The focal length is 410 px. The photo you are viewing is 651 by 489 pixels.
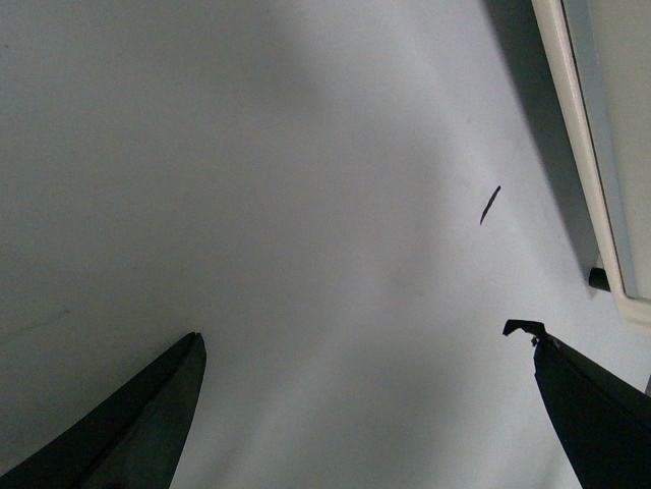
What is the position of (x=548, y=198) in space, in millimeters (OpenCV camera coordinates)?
(123, -29, 222)

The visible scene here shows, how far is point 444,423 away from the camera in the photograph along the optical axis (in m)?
0.188

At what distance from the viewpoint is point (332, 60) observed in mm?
111

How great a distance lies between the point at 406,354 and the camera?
15.9 centimetres

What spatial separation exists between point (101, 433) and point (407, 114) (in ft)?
0.395

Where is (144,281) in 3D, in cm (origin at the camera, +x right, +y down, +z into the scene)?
(-4.0, 0.7, 8.9)

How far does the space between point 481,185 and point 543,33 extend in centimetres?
6.1

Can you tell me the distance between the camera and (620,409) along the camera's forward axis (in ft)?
0.238

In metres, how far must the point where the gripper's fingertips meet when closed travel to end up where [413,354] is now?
0.069

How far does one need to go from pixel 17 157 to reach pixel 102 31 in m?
0.028

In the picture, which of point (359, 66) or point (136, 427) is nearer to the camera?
point (136, 427)

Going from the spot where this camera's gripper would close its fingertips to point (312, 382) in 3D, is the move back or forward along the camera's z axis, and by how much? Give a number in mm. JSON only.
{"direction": "forward", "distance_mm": 26}

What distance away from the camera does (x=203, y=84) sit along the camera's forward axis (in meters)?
0.090

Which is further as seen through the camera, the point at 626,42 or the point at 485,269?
the point at 485,269

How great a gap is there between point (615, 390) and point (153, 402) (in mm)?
87

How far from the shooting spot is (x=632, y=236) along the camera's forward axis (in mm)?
201

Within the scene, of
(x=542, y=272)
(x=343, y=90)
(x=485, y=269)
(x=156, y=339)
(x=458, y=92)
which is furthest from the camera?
(x=542, y=272)

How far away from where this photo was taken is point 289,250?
0.113m

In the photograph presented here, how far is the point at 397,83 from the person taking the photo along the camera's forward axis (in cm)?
12.9

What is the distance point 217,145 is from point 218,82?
0.014 metres

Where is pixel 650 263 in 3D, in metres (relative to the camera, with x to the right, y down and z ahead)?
(0.170, 0.007, 0.211)

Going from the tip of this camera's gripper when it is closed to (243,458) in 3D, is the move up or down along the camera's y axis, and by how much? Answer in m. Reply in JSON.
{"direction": "down", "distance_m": 0.037}

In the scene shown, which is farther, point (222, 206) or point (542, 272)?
point (542, 272)

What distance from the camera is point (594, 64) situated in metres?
0.134

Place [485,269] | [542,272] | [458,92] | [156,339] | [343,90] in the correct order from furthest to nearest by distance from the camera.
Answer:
[542,272], [485,269], [458,92], [343,90], [156,339]

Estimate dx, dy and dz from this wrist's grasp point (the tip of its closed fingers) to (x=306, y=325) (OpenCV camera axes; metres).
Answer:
(-0.014, 0.001, 0.020)
